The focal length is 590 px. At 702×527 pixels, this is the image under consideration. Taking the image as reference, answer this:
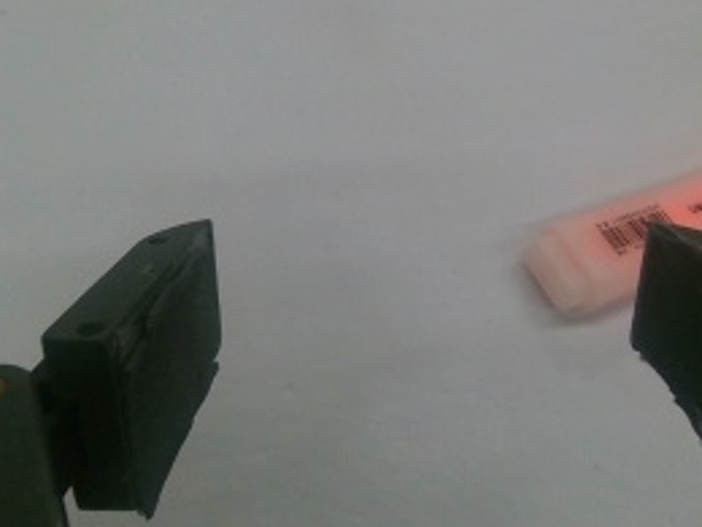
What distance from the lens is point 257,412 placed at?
13.6cm

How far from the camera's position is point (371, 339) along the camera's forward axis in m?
0.149

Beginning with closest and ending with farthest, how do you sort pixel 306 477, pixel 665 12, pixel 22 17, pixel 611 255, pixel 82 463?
pixel 82 463, pixel 306 477, pixel 611 255, pixel 22 17, pixel 665 12

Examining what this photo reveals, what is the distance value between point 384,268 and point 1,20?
0.523 ft

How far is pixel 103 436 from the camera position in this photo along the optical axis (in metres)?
0.068

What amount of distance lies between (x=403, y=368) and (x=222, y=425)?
0.146ft

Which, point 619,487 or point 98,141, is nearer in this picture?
point 619,487

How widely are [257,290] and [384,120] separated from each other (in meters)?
0.075

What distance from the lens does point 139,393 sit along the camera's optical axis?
0.070 m

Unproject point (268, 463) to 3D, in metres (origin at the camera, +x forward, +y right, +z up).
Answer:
(0.130, -0.018, -0.044)

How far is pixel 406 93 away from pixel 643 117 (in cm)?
8.7

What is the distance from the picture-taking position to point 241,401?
137 millimetres

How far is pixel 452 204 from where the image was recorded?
175 millimetres

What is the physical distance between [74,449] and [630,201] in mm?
153

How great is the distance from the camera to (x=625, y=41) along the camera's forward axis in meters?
0.232

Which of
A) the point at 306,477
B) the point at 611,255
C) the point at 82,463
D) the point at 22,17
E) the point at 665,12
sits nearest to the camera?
the point at 82,463

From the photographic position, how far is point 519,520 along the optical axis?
12.8cm

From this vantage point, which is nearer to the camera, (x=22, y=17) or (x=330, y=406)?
(x=330, y=406)

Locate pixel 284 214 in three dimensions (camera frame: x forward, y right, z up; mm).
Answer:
(167, -19, 14)

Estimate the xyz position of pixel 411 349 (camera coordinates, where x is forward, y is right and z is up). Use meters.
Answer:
(0.148, 0.015, -0.022)

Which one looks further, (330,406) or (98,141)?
(98,141)

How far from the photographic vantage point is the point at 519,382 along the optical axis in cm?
14.6
